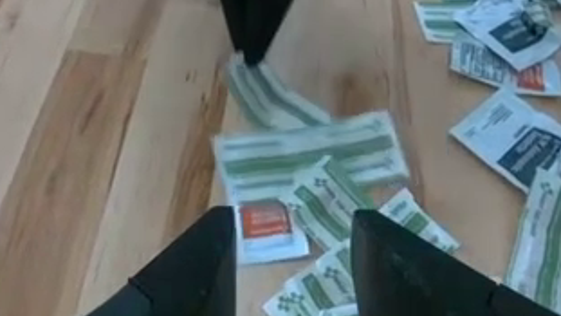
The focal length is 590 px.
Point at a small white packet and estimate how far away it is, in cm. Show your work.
Pixel: (522, 143)
Opposite edges: (478, 107), (558, 172)
Apparent size = sqrt((558 - 478)**2 + (172 - 107)**2) = 103 px
Real size ~ 4.9 cm
Distance = focal length * real size / apparent size = 590 * 4.9 / 103 = 28.1 cm
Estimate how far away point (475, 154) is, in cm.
28.7
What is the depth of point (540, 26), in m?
0.339
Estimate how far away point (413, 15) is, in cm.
34.5
